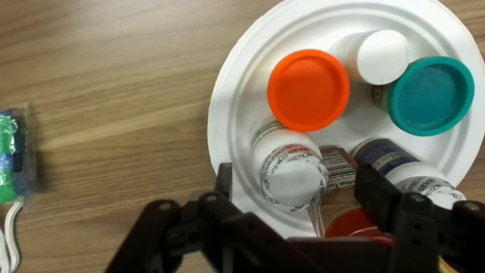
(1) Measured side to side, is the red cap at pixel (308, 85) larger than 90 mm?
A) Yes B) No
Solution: B)
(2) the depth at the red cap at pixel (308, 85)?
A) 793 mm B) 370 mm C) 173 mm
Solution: C)
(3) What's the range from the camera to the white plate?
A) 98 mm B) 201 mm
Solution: B)
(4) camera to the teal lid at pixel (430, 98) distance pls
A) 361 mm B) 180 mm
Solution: B)
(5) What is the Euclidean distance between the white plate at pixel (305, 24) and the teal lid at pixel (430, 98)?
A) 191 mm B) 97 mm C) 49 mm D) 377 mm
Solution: B)
